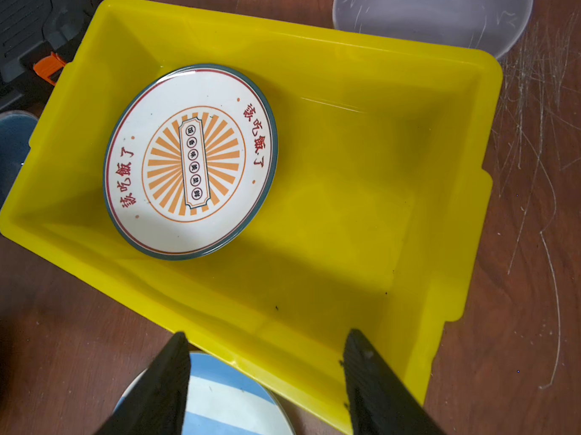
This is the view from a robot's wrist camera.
Laying a cloth over one half of the frame, right or left, which half leaves the white green-rimmed plate at (190, 161) uncovered?
=> right
Which way should the white green-rimmed plate at (190, 161) be pushed to move it toward the middle of the photo, left or right?
=> right
